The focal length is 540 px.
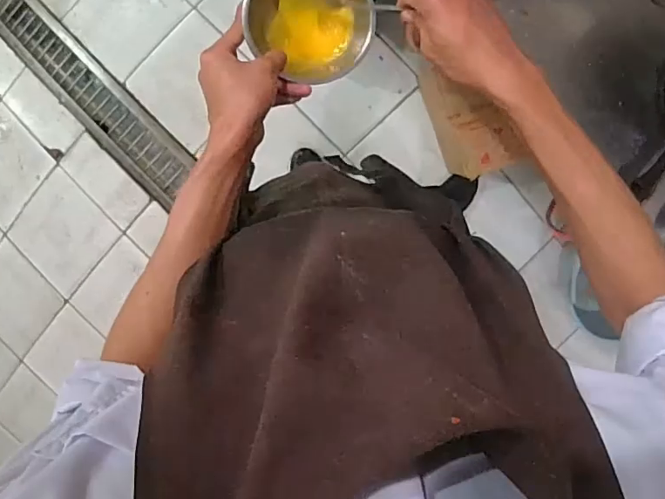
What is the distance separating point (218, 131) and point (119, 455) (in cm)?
30.0

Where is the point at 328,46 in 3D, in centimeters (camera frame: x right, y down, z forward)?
(-0.4, -21.0, 53.0)

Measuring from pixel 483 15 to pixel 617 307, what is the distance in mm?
269

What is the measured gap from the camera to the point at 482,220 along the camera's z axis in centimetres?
152.2

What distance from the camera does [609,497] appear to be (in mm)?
190

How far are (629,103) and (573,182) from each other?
58.2 cm

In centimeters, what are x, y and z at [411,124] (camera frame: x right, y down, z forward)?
(22.1, -34.9, 146.1)

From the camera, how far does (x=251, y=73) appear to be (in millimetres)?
452

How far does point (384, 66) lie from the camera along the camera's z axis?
1.408 m

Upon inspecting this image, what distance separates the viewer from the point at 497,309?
0.323 meters

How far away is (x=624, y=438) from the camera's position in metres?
0.216

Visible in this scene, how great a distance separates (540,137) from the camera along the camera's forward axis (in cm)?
40.5

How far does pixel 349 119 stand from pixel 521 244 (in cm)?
61.2

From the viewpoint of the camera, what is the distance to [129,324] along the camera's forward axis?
41.9 cm

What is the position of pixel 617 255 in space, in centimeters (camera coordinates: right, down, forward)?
(23.4, 0.4, 39.6)

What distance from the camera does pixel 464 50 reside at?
15.80 inches
